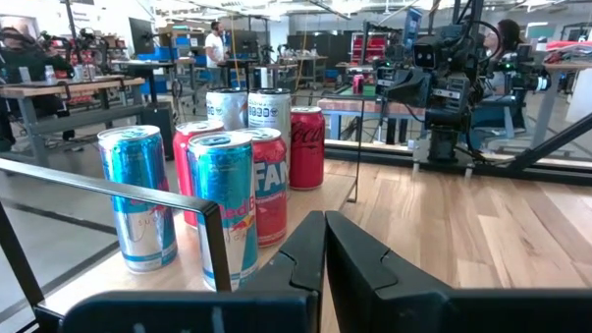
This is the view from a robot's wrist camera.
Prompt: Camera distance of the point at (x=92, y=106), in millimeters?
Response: 3570 mm.

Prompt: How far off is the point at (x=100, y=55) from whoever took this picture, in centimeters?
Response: 377.2 cm.

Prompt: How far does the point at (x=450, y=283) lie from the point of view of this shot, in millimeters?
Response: 359 mm.

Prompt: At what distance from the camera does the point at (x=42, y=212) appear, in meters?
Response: 2.400 m.

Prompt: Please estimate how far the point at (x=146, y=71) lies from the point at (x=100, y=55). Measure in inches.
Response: 21.6 in.

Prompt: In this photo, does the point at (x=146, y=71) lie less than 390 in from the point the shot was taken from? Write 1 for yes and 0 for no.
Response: 1

